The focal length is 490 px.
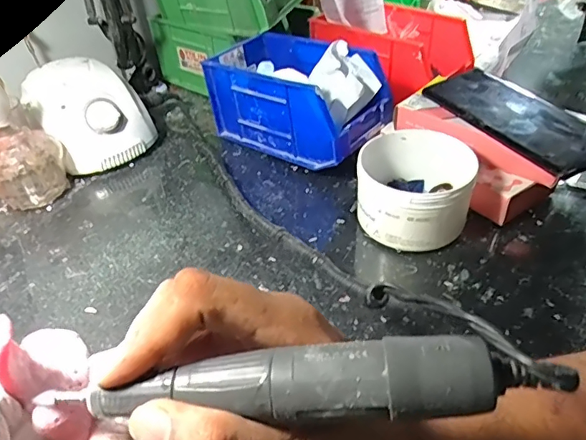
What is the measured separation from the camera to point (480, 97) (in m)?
0.444

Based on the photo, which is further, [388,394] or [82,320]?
[82,320]

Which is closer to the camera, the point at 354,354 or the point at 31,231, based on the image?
the point at 354,354

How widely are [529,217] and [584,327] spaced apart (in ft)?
0.363

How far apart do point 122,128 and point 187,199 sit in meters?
0.107

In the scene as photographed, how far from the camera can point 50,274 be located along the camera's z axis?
1.324 ft

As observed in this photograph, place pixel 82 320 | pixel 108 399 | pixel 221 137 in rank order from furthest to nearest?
pixel 221 137 > pixel 82 320 > pixel 108 399

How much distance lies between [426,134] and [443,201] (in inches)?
3.22

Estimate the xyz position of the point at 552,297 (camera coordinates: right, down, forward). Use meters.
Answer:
(0.187, 0.055, 0.355)

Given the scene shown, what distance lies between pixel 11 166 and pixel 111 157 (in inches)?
3.74

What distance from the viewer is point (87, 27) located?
55.4 centimetres

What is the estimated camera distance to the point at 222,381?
0.174 meters

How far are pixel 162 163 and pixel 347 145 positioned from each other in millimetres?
201

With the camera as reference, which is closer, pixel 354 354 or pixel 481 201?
pixel 354 354

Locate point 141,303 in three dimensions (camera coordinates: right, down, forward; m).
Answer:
(-0.115, 0.063, 0.375)

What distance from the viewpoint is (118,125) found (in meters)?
0.500

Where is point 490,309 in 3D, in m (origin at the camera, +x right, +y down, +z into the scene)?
(0.141, 0.064, 0.352)

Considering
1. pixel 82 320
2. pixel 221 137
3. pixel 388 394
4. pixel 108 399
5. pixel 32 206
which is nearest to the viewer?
pixel 388 394

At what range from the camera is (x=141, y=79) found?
621 mm

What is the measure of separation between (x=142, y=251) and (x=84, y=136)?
0.150m

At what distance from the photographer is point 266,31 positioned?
1.798 ft

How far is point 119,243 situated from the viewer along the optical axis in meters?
0.431

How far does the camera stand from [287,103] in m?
0.455
